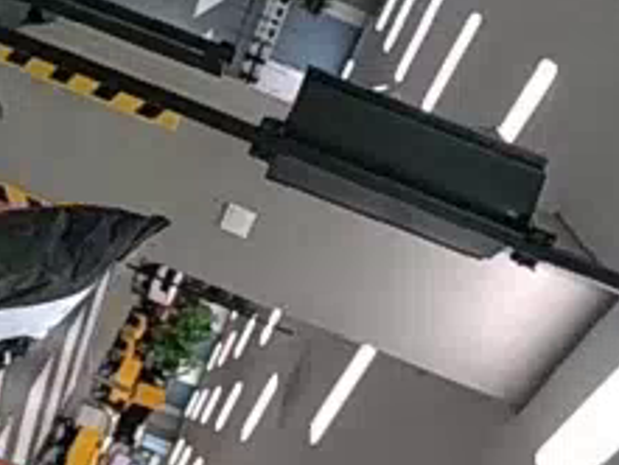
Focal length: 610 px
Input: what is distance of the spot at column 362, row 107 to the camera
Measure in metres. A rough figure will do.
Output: around 1.8 m
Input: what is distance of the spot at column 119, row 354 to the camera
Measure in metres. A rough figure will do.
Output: around 9.1 m
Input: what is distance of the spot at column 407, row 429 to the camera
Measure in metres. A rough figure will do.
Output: around 3.9 m
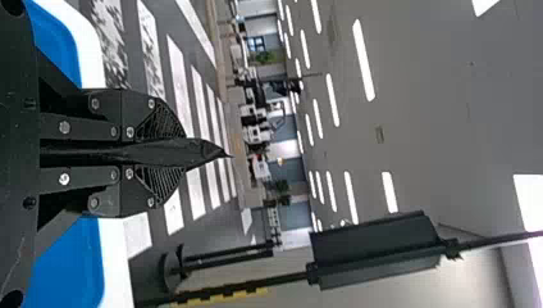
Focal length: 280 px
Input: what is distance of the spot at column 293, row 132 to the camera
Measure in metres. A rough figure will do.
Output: around 12.5 m
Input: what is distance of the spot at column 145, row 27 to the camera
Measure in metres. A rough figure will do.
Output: around 2.9 m
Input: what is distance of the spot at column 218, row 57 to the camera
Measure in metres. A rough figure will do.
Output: around 7.1 m
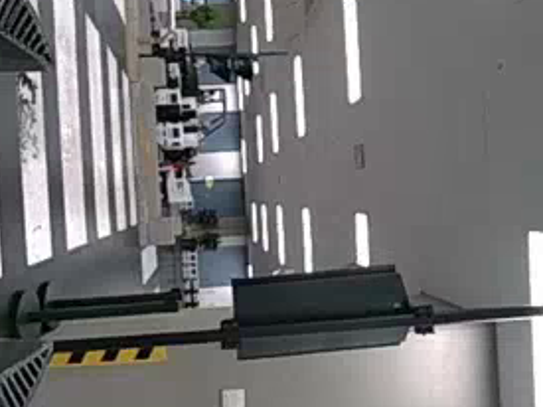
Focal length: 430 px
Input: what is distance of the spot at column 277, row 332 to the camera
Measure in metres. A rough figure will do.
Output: around 1.6 m
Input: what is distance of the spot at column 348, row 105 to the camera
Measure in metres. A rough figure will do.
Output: around 4.7 m
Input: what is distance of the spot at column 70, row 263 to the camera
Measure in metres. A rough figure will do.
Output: around 3.0 m
